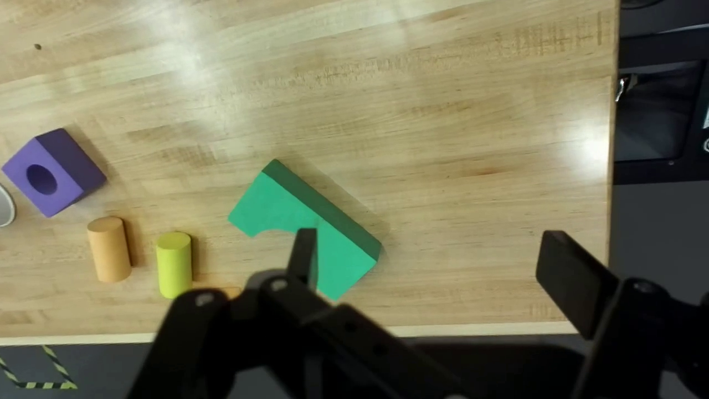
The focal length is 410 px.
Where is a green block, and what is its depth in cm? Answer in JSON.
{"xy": [299, 210], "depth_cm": 41.6}
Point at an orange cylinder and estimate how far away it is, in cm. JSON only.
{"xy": [111, 252], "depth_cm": 50.2}
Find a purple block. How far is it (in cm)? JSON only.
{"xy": [52, 171], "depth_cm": 45.7}
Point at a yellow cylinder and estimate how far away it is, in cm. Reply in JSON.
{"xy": [175, 266], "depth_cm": 48.7}
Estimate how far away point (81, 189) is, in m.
0.461
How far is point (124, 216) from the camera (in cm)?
51.5
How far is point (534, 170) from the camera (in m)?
0.390
